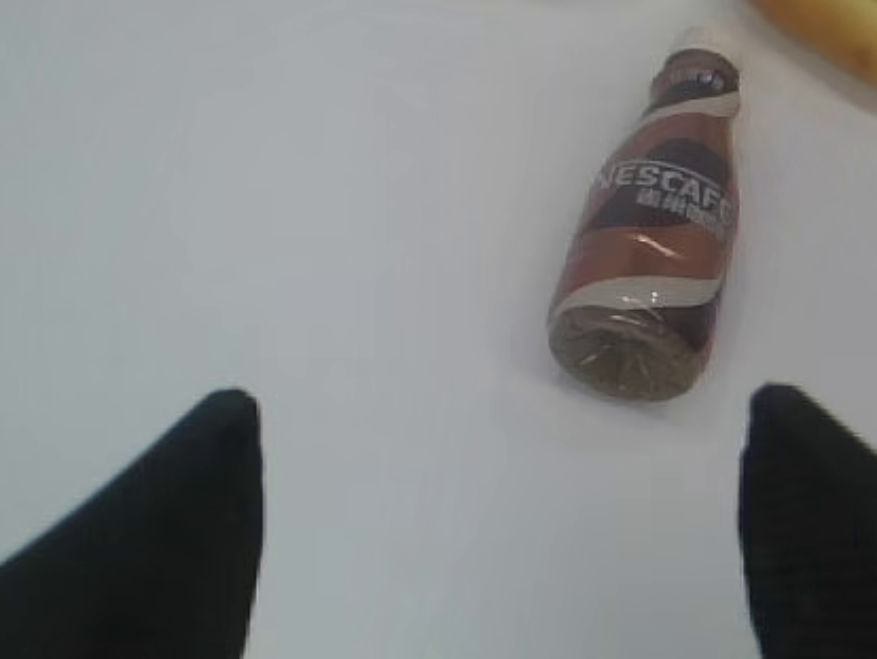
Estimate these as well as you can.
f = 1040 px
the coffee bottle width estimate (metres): 0.054
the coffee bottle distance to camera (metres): 0.348
